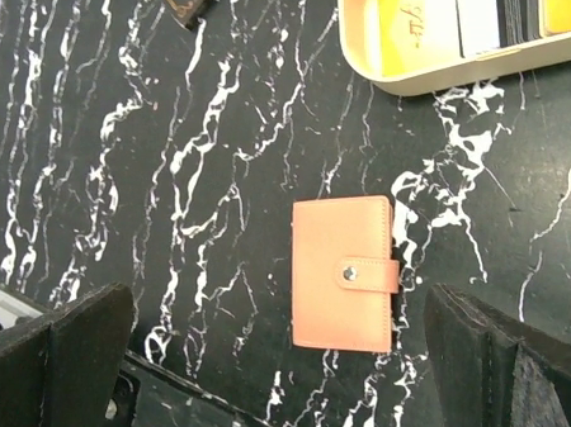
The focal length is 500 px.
Kindly provide the distance between point (466, 409) and point (100, 265). In cm, please.
45.4
Check whether point (466, 409) lies at a greater depth than point (234, 370).
no
From where this photo was taken, how far away is point (282, 350)? In cm, please.
38.4
